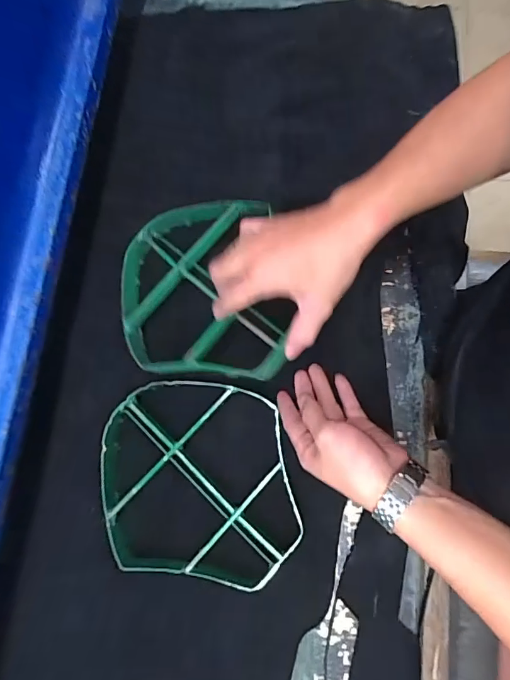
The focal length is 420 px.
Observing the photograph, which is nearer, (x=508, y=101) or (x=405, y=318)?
(x=508, y=101)

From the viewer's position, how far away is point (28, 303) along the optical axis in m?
0.415

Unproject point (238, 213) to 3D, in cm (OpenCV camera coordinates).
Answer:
(-1.6, -14.2, 45.7)

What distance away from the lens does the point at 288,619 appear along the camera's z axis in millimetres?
469

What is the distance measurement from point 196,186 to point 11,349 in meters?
0.284

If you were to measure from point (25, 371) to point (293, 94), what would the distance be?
451 millimetres

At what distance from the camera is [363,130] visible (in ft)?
1.715

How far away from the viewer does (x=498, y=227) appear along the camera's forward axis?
1.593 metres

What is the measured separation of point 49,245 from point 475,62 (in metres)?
2.014

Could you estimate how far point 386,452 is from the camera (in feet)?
1.242

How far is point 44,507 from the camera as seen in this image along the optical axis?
1.703 ft

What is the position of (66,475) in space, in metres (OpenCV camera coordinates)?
(-0.202, 0.143, 0.525)

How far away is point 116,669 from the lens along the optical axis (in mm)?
469

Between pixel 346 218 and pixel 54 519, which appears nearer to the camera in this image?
pixel 346 218

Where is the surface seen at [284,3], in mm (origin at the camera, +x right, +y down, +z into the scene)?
(42, -475, 537)

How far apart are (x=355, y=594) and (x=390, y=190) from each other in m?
0.435

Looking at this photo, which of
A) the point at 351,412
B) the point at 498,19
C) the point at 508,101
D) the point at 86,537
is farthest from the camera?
the point at 498,19

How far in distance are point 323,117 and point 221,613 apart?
0.579 m

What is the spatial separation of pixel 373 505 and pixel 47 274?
0.361m

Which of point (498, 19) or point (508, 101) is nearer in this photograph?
point (508, 101)

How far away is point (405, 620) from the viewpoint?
0.488 m

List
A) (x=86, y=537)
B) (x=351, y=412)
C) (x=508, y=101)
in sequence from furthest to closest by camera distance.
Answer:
1. (x=86, y=537)
2. (x=351, y=412)
3. (x=508, y=101)

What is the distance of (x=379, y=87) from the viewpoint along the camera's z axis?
20.37 inches
